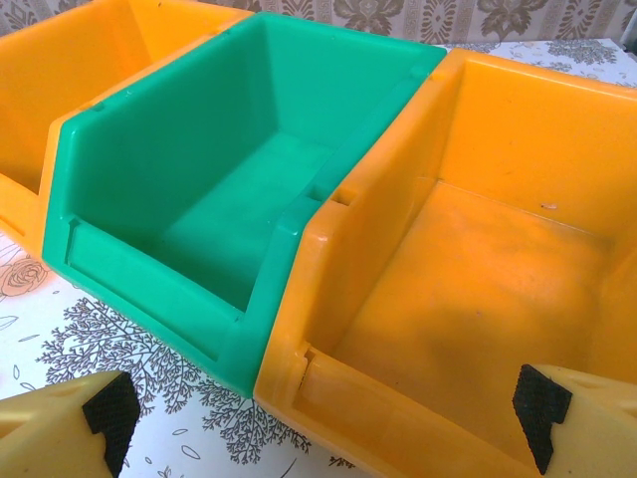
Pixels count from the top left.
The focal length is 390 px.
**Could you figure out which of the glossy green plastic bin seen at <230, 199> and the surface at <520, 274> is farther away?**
The glossy green plastic bin seen at <230, 199>

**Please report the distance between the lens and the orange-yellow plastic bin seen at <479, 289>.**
Approximately 19.2cm

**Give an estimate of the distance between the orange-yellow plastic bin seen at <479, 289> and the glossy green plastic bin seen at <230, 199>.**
Approximately 15.0cm

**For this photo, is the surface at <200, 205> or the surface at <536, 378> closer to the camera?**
The surface at <536, 378>

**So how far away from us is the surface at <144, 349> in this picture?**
Approximately 18.0cm

